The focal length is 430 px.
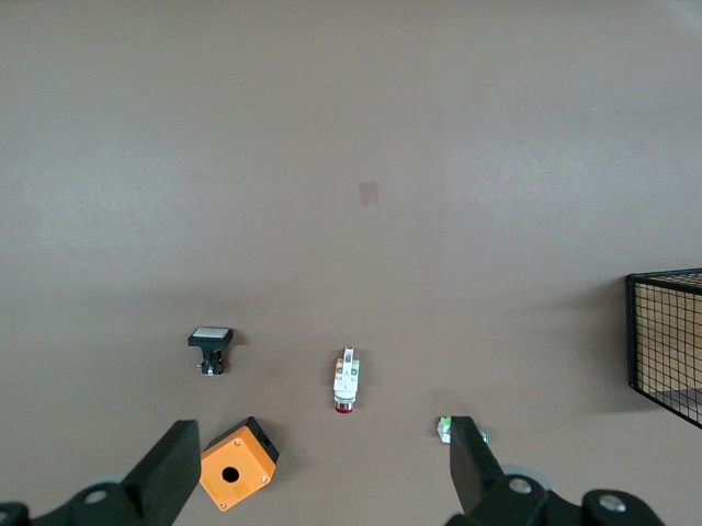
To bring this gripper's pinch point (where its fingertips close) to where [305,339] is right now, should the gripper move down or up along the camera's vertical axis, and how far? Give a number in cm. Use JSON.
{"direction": "down", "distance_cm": 3.4}

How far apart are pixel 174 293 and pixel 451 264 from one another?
373mm

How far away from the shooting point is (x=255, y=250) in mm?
566

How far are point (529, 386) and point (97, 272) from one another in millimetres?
608

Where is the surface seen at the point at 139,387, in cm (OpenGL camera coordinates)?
(-29.8, -16.6, -58.6)

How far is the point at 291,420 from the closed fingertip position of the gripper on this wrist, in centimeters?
45.6

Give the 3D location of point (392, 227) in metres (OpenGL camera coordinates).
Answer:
(0.050, 0.053, -0.560)

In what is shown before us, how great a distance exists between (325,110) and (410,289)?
0.260 meters

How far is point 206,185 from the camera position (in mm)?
558

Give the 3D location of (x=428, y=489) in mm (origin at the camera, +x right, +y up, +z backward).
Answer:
(104, -312, -595)

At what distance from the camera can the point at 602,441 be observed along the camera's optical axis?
0.585 metres

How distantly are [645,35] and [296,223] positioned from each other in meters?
0.503

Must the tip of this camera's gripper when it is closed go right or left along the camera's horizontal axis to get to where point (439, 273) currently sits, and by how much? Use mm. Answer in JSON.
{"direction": "right", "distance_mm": 123}

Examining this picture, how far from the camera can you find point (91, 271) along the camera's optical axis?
1.873 ft

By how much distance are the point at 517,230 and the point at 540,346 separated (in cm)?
16.1

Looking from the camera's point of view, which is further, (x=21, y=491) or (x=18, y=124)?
(x=21, y=491)

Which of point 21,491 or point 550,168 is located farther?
point 21,491

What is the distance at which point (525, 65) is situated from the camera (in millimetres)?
538

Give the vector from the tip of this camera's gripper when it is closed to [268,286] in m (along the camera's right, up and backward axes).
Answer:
(-0.105, 0.037, -0.406)

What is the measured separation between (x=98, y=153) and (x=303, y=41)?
1.005 feet

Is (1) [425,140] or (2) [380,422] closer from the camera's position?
(1) [425,140]

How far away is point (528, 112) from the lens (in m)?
0.544

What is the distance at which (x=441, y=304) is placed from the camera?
0.570 metres

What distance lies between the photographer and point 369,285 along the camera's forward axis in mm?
568

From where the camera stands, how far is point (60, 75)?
54.6cm
